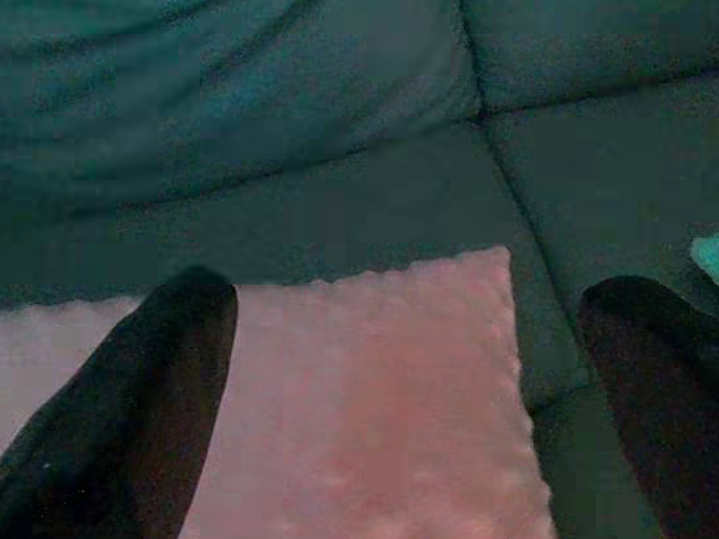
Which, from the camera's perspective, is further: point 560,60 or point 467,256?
point 560,60

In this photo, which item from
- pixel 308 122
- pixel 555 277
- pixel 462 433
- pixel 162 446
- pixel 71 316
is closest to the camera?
pixel 162 446

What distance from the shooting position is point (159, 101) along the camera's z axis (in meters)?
0.399

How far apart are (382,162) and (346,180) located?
35 millimetres

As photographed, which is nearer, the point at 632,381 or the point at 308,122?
the point at 632,381

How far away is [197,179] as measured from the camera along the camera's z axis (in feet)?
1.402

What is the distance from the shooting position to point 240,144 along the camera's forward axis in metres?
0.417

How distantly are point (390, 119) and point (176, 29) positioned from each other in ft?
0.575

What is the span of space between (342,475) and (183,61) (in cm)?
34.6

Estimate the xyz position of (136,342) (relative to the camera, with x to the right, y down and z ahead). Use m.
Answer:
(-0.029, 0.010, 0.069)

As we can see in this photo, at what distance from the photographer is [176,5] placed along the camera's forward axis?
0.378m

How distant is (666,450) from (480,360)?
0.116m

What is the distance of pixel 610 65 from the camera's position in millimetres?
432

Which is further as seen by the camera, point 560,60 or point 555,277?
point 560,60

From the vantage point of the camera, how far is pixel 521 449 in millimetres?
166

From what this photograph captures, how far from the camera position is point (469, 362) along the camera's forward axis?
190 millimetres

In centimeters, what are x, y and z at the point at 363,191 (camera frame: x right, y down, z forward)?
(0.3, -5.9, 39.8)

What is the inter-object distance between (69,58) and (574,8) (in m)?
0.390

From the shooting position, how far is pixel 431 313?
0.207m

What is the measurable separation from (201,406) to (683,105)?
448 millimetres

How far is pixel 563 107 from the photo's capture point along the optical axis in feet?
1.448

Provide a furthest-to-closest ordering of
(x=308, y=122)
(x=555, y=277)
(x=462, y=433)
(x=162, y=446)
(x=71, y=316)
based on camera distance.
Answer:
(x=308, y=122) → (x=555, y=277) → (x=71, y=316) → (x=462, y=433) → (x=162, y=446)

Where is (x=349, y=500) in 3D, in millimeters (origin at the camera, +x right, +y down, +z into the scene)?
(-3, 63, 144)
